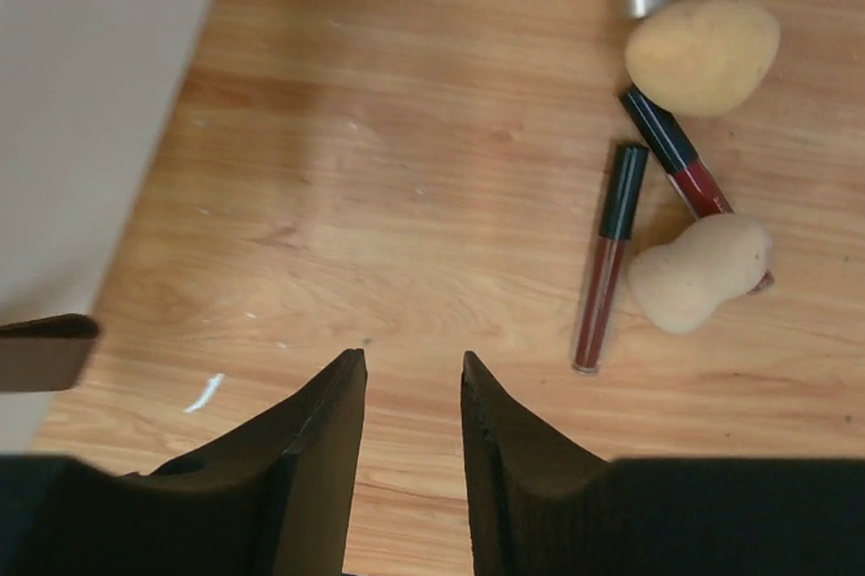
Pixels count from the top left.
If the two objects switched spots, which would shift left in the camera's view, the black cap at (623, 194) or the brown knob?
The black cap.

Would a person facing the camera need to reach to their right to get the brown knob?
Yes.

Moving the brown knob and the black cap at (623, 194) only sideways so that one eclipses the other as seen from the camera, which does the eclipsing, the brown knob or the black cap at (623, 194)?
The brown knob.

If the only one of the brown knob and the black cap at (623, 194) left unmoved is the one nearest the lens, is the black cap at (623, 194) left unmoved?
No.

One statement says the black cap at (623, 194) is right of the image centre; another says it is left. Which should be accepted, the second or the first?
The first.

